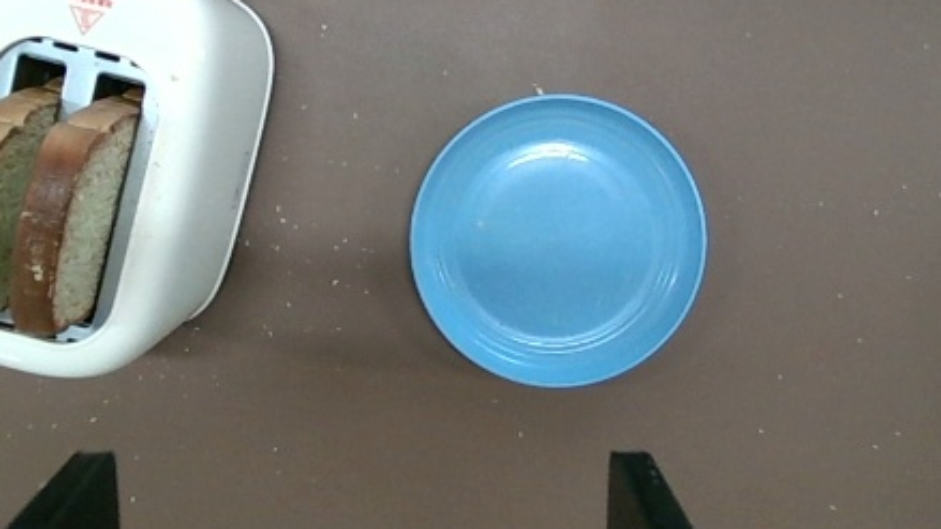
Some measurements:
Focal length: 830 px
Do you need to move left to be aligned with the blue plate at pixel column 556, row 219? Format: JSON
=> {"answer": false}
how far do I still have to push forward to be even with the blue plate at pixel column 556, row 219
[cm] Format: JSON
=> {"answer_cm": 41.0}
